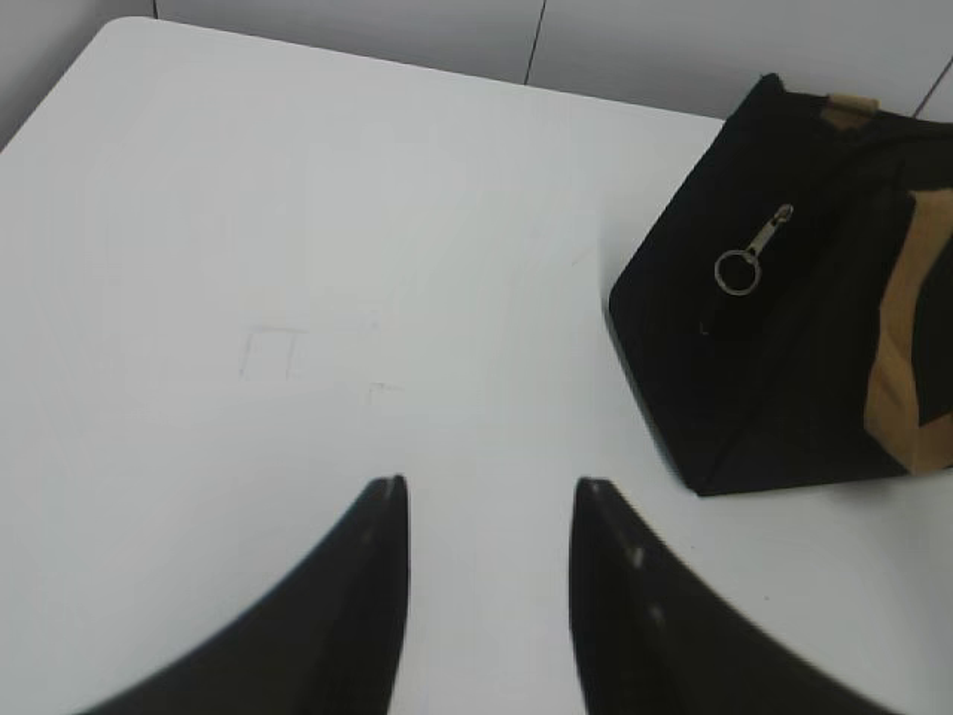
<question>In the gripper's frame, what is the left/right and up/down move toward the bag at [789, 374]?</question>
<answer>right by 15.3 centimeters and down by 7.6 centimeters</answer>
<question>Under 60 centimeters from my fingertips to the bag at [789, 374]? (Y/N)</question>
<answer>Y</answer>
